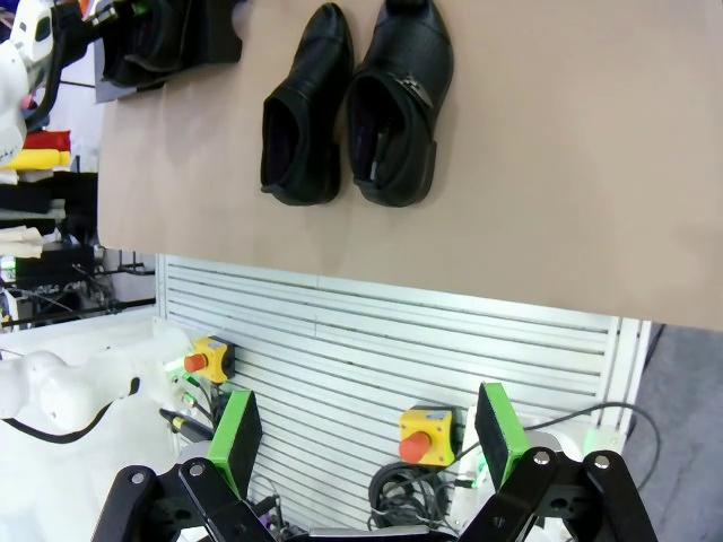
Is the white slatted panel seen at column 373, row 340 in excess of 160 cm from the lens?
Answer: No
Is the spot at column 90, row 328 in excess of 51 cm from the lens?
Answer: Yes
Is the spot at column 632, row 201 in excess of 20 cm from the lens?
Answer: Yes
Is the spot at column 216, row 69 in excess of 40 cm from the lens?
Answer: Yes
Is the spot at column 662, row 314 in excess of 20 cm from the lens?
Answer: Yes
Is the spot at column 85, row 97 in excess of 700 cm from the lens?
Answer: No
